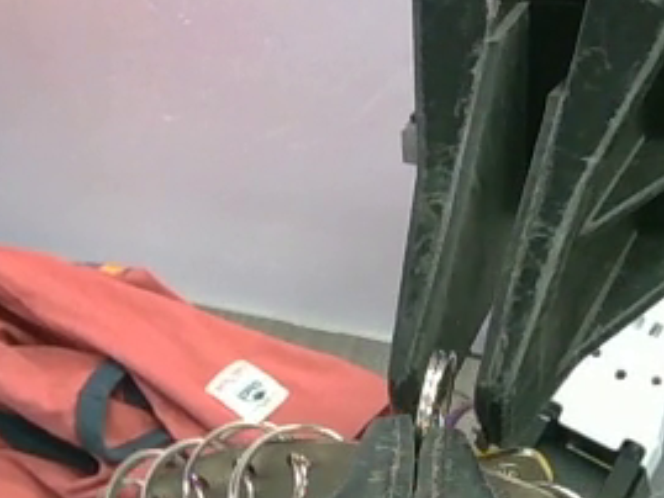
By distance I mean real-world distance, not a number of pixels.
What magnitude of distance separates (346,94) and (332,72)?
0.020 metres

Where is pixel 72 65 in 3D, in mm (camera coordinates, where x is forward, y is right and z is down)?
(780, -198, -140)

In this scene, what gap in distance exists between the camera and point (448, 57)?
167 millimetres

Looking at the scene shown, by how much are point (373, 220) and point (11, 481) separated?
345mm

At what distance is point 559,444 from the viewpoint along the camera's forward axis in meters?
0.474

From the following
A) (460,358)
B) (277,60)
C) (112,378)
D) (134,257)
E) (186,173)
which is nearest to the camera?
(460,358)

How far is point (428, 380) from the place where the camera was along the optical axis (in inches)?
6.03

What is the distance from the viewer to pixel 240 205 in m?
0.814

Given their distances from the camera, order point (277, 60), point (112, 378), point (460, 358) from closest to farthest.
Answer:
point (460, 358) → point (112, 378) → point (277, 60)

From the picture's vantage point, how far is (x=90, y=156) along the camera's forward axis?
82.0 cm

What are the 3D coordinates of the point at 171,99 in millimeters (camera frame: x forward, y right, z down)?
(779, -123, -115)

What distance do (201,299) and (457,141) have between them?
2.376ft

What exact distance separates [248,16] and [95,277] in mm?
223

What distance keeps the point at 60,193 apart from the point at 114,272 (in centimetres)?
17.9

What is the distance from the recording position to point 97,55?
0.772 meters

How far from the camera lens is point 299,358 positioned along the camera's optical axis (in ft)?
2.200

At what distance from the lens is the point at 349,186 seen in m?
0.783

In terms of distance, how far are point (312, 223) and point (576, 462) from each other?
38.9cm

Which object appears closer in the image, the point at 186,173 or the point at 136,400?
the point at 136,400

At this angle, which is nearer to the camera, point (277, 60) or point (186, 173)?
point (277, 60)

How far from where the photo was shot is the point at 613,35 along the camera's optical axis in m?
0.156

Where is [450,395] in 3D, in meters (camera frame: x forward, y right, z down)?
(0.156, 0.019, 0.024)

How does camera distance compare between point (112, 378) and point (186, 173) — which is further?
point (186, 173)
